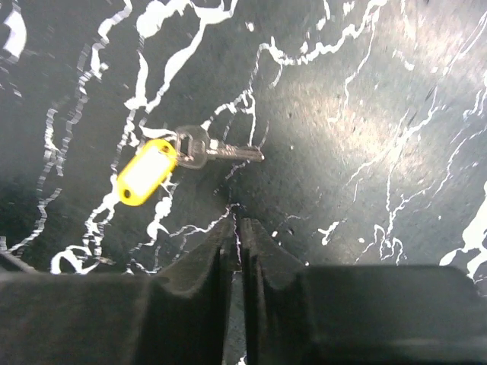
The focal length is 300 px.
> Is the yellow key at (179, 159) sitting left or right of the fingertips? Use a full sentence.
Measured against the claw, the yellow key at (179, 159) lies left.
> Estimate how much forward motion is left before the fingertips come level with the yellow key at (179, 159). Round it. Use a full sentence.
Ignoring sideways offset, the yellow key at (179, 159) is ahead of the fingertips along the gripper's pointing direction by 2 inches.
